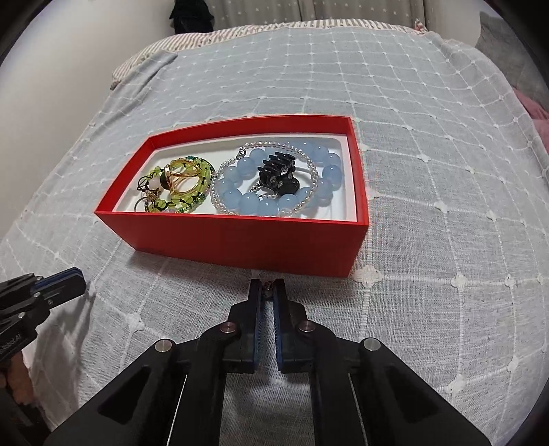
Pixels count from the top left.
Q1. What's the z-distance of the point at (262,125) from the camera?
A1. Roughly 0.139 m.

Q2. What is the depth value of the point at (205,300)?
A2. Roughly 0.127 m.

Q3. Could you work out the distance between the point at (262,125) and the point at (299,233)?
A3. Roughly 0.092 m.

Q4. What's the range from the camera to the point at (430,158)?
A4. Roughly 0.170 m.

